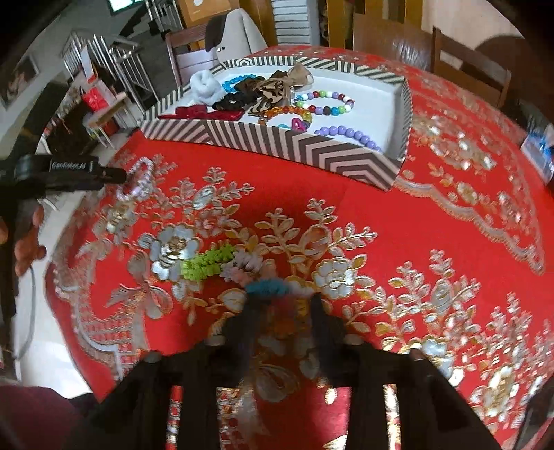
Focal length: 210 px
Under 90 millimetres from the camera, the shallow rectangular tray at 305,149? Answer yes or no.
no
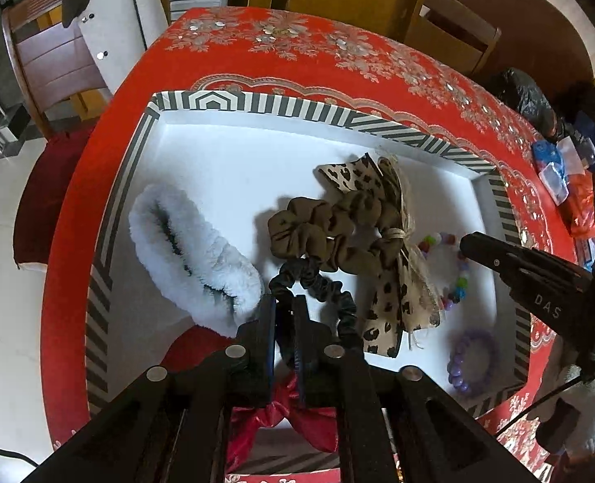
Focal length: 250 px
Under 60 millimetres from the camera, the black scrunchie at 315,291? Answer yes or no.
no
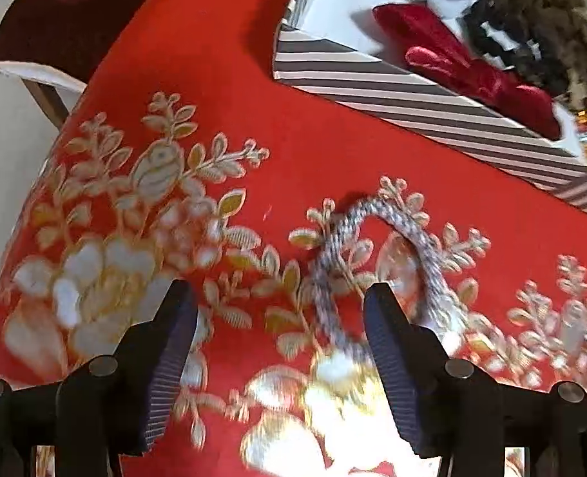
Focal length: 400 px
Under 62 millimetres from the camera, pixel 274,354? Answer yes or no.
no
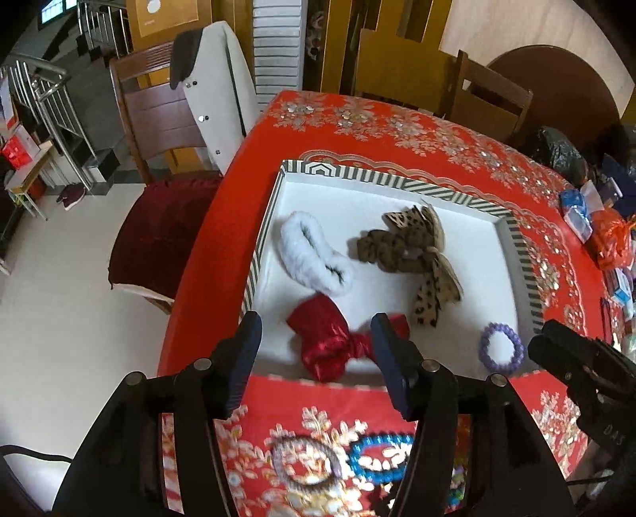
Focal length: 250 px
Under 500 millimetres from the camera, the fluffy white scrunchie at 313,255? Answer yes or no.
yes
